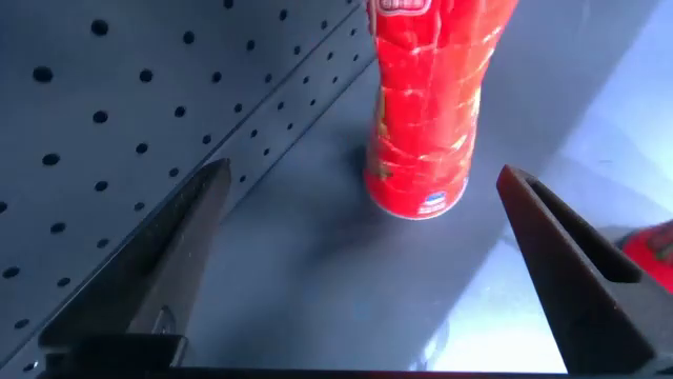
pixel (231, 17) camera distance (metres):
0.15
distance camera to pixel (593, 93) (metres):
0.25
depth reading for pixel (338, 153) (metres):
0.24
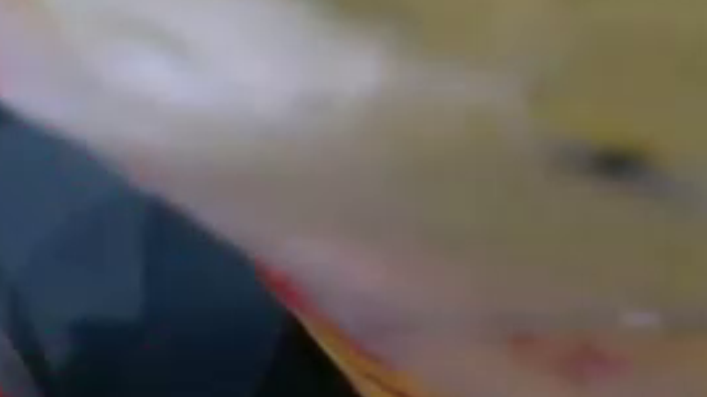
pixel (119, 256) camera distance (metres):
0.26
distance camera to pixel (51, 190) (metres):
0.27
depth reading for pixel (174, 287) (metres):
0.26
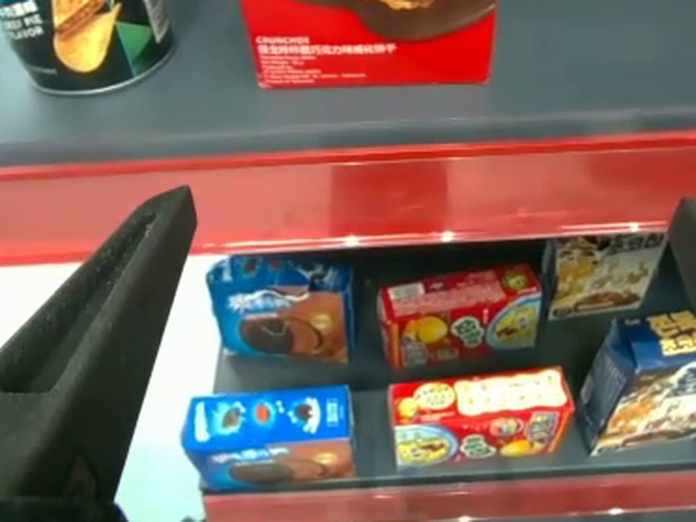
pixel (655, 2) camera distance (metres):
0.28
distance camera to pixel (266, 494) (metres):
0.50
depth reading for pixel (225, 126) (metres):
0.23
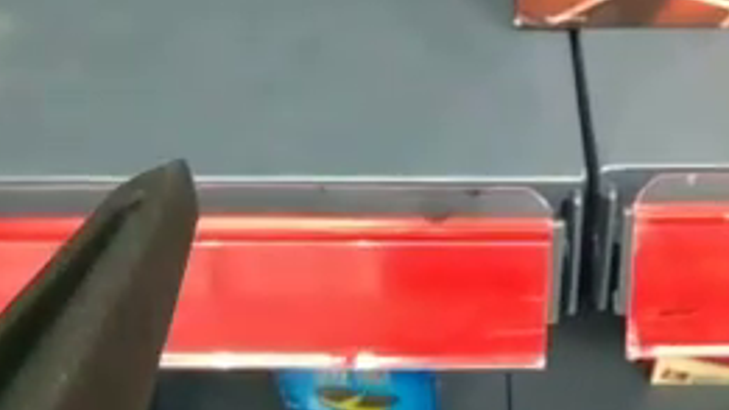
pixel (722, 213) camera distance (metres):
0.20
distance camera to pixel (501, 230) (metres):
0.21
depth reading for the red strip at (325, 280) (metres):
0.22
